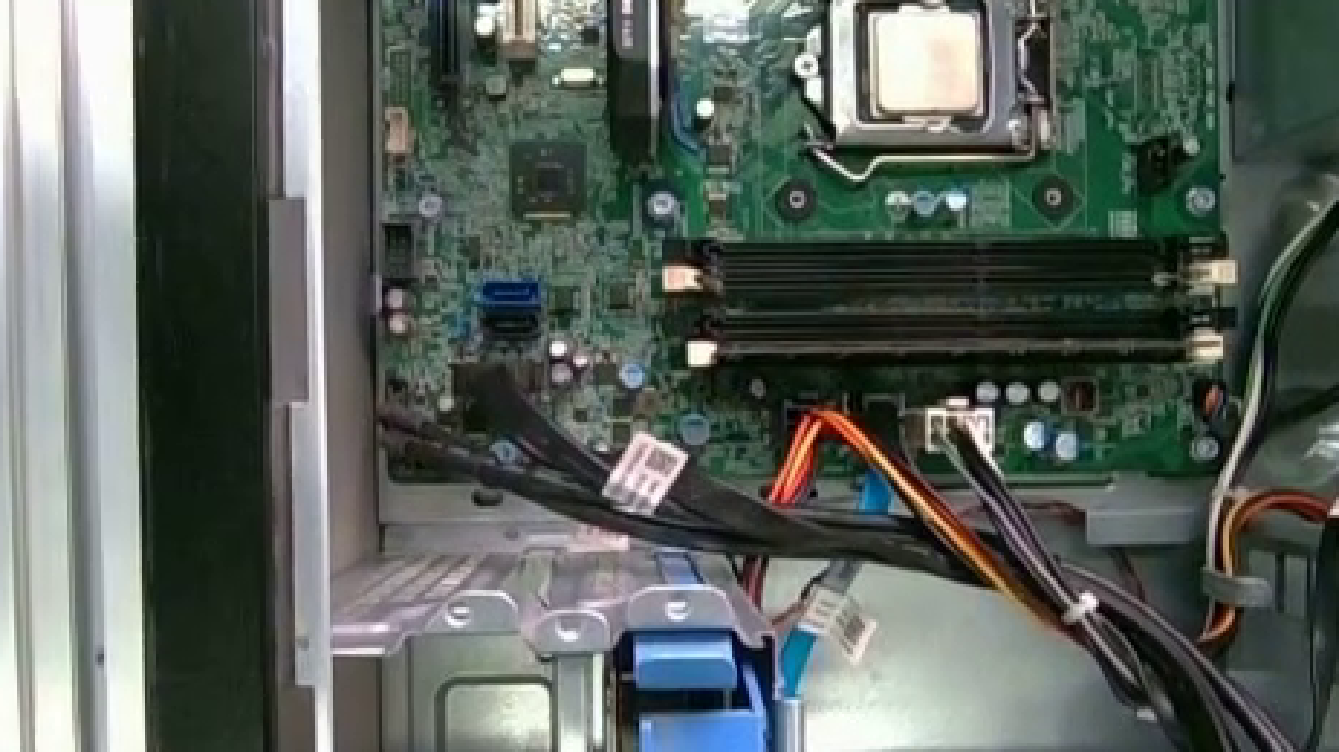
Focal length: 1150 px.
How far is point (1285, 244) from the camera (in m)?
0.341
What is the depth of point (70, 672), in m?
0.346
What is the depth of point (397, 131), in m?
0.325
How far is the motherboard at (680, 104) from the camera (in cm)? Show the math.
True span ~ 24.4 cm
Edges: (383, 104), (1218, 104)
Span in pixels = 1218 - 383 = 835 px
Distance = focal length * true span / span in pixels = 1150 * 24.4 / 835 = 33.6 cm
